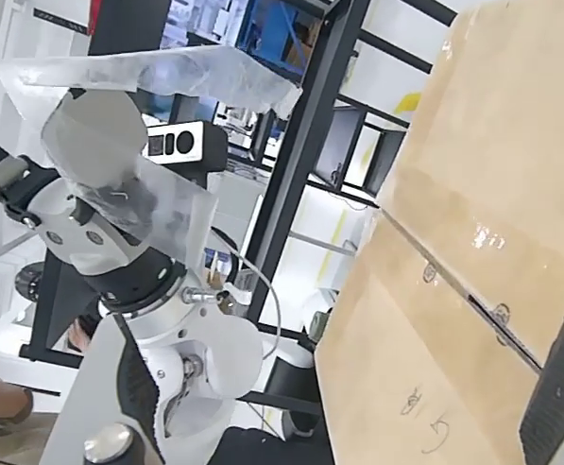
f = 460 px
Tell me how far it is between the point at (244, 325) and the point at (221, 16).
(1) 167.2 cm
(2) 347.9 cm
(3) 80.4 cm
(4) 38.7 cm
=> (2)
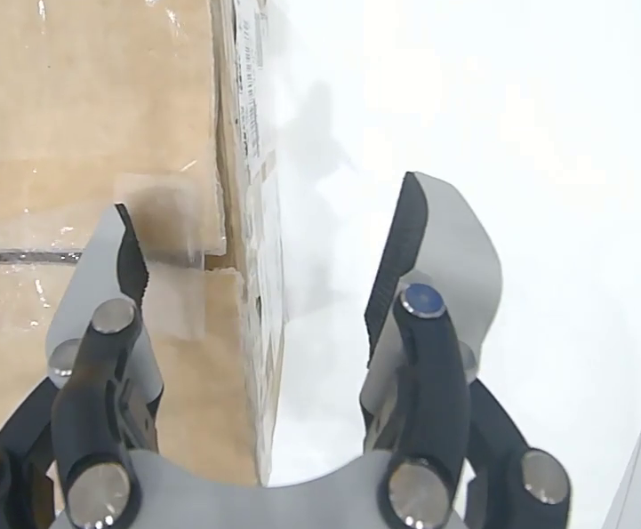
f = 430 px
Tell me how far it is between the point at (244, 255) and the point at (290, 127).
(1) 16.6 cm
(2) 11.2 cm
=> (1)
